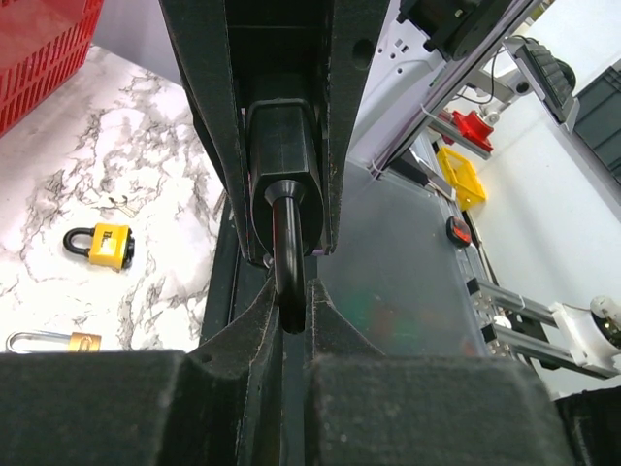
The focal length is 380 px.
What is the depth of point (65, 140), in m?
0.496
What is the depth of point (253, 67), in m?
0.146
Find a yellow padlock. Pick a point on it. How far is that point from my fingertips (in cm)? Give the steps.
Where the fingertips would meet: pixel (296, 285), depth ≈ 14.9 cm
Yellow padlock: pixel (113, 245), depth ≈ 41.7 cm
Forward = object depth - fingertip depth = 41.7 - 14.9 = 26.8 cm
Right of the fingertips ≈ -21.4 cm
Down from the fingertips ≈ -1.1 cm
Straight-line distance = sqrt(forward^2 + right^2 + down^2) = sqrt(26.8^2 + (-21.4)^2 + (-1.1)^2) = 34.3 cm
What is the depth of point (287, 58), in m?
0.147
